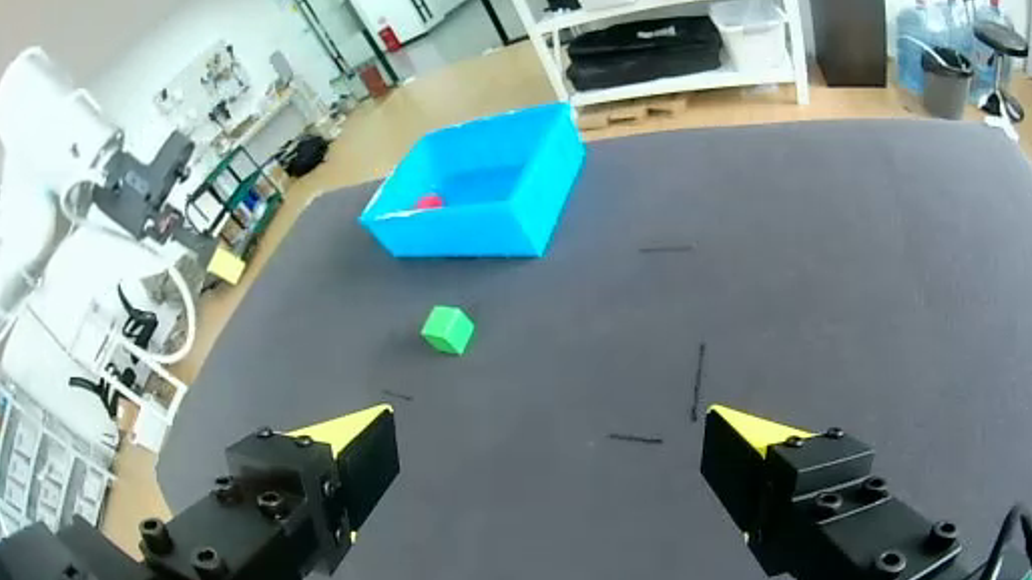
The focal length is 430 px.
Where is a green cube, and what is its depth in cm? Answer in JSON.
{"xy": [444, 328], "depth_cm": 35.3}
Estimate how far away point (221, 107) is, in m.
3.287
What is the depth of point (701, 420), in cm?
25.0
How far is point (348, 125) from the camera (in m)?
3.961
